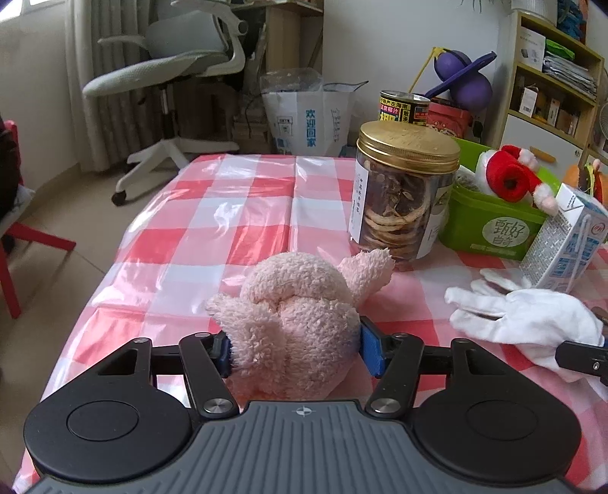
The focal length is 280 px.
* **pixel x=255, y=385 distance from lens (millimetres):** 104
* **closer to viewer pixel x=159, y=357 vs pixel x=111, y=263:** pixel x=159, y=357
* **pixel x=219, y=241 depth value (millimetres):** 264
